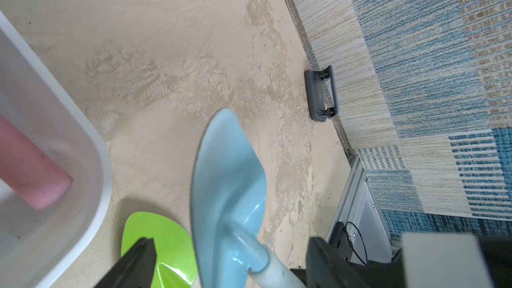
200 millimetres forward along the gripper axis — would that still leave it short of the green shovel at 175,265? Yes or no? No.
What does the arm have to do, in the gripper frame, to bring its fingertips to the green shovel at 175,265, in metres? 0.055 metres left; 0.124 metres down; 0.071 metres forward.
